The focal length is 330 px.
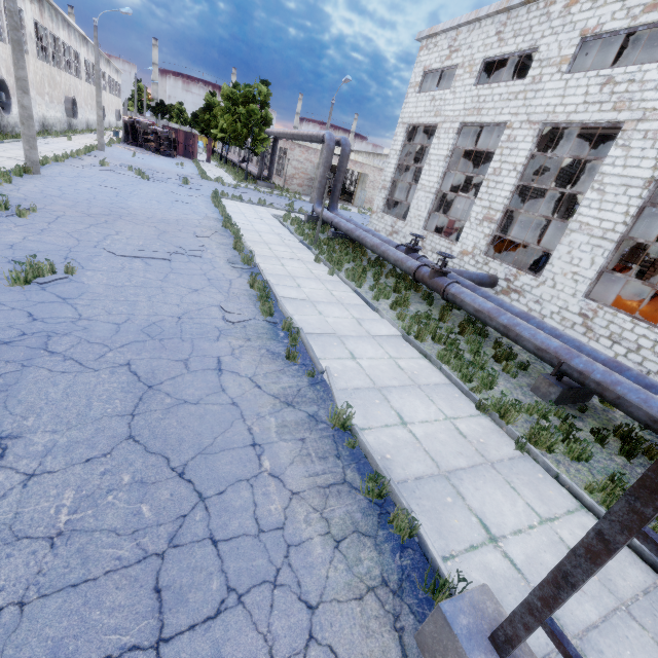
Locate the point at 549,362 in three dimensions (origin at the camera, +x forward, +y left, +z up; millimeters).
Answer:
(7559, -5067, -768)

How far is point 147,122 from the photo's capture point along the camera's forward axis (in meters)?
37.8

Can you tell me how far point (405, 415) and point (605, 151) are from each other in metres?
32.8

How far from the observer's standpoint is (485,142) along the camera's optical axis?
75.0 ft

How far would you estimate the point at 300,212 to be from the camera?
2431 centimetres

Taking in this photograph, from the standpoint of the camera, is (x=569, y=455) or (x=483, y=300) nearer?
(x=569, y=455)

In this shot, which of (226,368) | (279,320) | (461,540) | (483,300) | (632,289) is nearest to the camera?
(461,540)

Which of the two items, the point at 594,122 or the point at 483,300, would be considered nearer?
the point at 483,300

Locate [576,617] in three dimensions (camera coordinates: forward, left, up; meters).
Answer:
(3.47, -2.61, -3.04)

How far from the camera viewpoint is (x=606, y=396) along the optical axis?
6551mm

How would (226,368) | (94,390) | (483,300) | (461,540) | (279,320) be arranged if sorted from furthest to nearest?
(483,300), (279,320), (226,368), (94,390), (461,540)

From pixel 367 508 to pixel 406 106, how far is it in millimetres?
22289

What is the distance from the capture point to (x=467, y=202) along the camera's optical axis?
46.1 metres

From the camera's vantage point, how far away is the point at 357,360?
7.17 meters

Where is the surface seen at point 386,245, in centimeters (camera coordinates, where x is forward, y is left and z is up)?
(1367, -237, 348)

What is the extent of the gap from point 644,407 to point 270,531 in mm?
6896

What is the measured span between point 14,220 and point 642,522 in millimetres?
13801

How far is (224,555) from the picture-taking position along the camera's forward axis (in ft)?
10.4

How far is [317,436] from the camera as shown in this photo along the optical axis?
487cm

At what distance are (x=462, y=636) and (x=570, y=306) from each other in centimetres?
1173

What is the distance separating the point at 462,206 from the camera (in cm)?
4616

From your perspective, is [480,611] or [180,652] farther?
[480,611]

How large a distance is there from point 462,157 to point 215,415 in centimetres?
2478
